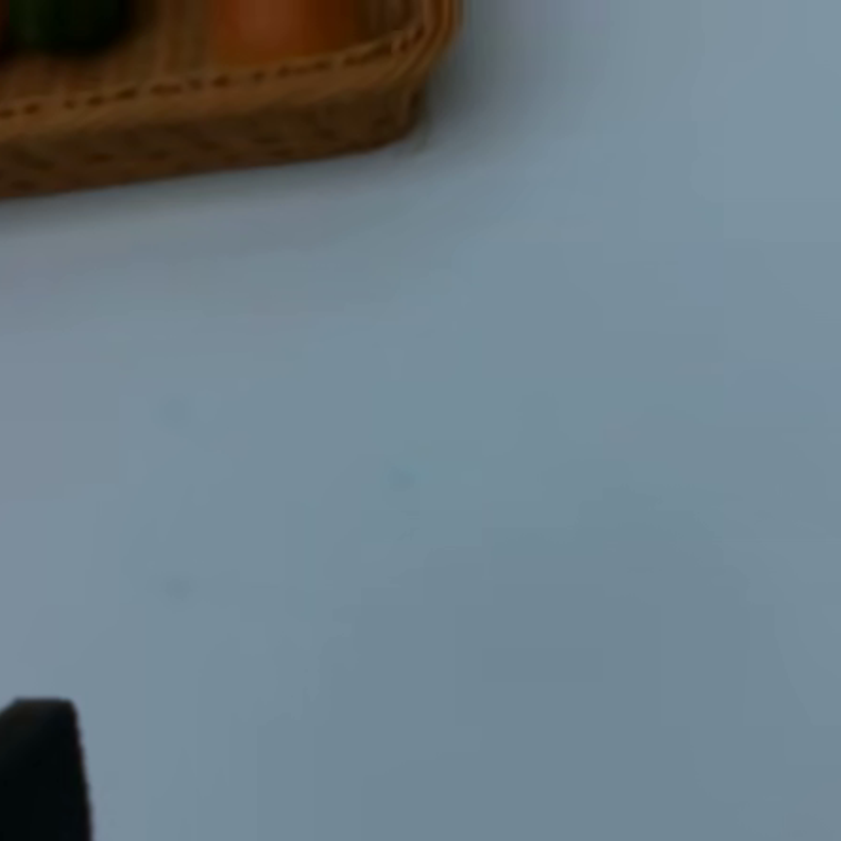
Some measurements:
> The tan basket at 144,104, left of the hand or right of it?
left
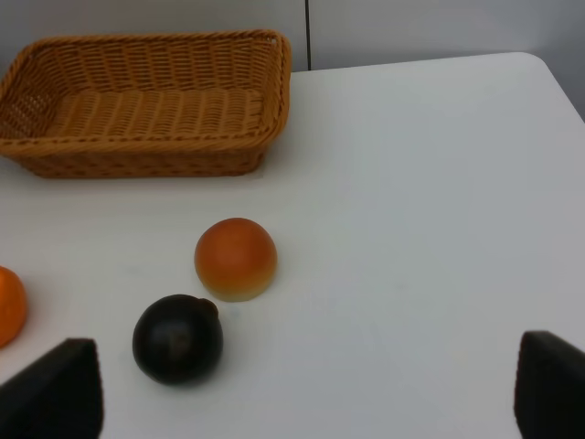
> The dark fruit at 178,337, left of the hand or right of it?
left
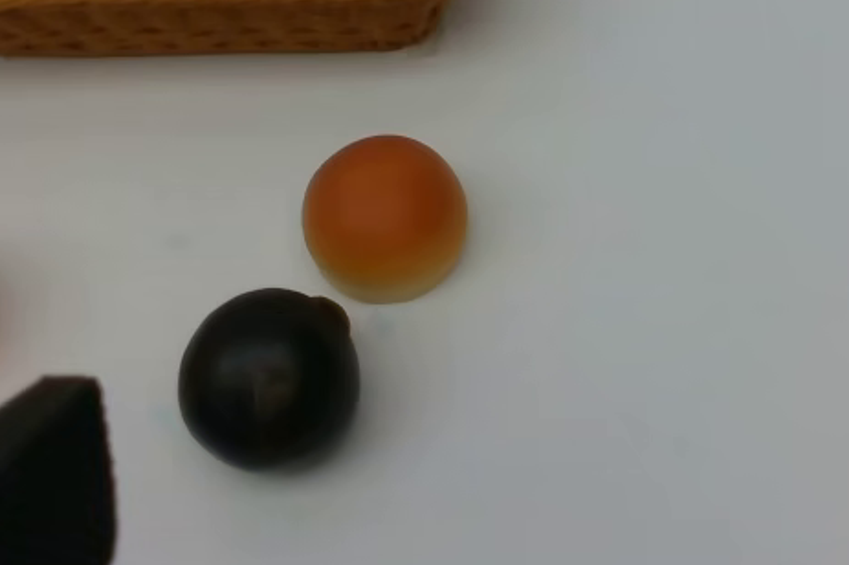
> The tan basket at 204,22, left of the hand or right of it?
left
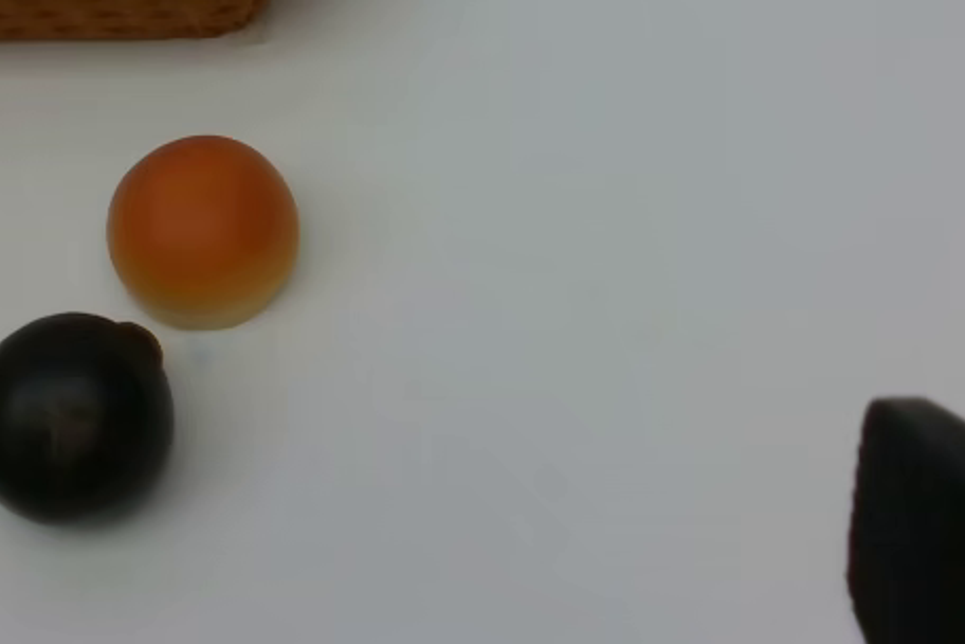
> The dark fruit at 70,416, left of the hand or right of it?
left
